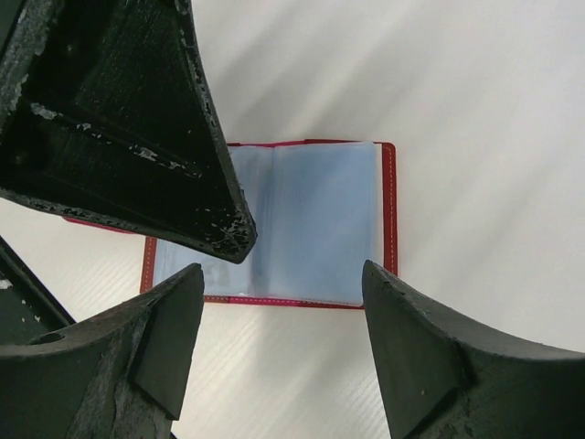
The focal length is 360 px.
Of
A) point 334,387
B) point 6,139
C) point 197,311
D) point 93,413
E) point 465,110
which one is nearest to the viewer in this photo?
point 93,413

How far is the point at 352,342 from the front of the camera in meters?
0.207

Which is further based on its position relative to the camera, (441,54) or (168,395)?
(441,54)

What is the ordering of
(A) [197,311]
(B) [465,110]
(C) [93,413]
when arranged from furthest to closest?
(B) [465,110], (A) [197,311], (C) [93,413]

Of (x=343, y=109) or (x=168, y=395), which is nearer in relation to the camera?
(x=168, y=395)

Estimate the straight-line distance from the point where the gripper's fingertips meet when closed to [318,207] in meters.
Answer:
0.076

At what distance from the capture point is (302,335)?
212mm

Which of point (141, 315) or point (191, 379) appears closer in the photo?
point (141, 315)

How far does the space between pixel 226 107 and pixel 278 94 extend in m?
0.037

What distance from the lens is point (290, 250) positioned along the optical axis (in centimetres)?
21.3

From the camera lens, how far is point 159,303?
9.8 cm

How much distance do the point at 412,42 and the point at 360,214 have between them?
0.130 meters

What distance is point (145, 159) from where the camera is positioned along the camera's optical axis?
0.106 meters

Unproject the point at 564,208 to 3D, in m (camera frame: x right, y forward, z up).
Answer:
(0.161, 0.209, 0.008)

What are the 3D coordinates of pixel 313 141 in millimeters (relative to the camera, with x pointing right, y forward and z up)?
(14, 235, 53)

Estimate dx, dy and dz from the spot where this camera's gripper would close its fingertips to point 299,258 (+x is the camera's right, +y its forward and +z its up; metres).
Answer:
(0.008, 0.062, -0.001)

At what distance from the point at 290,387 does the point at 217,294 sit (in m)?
0.069

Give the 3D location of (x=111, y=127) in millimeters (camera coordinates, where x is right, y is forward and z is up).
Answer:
(-50, 98, 26)

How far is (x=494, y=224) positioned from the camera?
212mm

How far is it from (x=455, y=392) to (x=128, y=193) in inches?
3.96

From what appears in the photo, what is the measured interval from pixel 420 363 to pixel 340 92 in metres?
0.198

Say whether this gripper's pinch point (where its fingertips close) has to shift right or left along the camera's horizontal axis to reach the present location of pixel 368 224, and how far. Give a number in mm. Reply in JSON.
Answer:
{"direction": "right", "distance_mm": 48}

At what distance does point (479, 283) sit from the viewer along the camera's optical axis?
0.206m

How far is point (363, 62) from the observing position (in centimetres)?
24.5

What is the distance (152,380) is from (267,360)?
12.9 centimetres

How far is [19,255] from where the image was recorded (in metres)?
0.245

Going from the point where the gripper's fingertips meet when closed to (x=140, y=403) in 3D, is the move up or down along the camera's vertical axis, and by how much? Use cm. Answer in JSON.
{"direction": "down", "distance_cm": 2.2}
